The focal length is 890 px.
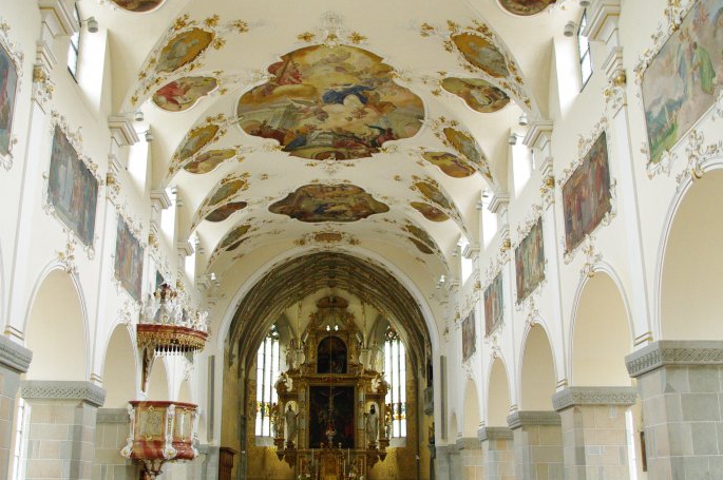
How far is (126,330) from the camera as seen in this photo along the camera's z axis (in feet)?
55.6

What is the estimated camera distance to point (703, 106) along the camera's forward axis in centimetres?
946

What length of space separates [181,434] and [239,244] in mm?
12253

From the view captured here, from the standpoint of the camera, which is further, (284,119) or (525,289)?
(284,119)

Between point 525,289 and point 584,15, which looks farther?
point 525,289

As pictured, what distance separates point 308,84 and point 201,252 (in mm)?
9325

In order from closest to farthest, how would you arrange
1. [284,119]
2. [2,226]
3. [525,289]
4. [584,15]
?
[2,226], [584,15], [525,289], [284,119]

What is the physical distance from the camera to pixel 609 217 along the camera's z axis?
40.6ft

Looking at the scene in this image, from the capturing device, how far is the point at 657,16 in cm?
1076

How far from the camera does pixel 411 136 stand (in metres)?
21.2

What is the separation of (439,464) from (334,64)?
1522 centimetres

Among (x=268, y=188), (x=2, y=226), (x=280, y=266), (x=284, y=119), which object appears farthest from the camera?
(x=280, y=266)

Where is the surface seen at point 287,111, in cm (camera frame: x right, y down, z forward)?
(-170, -295, 2028)

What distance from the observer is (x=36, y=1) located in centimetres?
1153

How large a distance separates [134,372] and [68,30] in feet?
25.1

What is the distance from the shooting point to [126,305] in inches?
663

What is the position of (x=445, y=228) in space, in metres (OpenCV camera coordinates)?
(2.48, -0.34, 26.12)

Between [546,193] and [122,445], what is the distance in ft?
30.1

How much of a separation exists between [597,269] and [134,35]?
8470 mm

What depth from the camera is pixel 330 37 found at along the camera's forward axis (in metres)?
16.9

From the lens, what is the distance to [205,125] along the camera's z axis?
19428 millimetres

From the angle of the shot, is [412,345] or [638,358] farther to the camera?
[412,345]

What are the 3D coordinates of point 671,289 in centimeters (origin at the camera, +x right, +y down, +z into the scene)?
(369, 59, 1064)
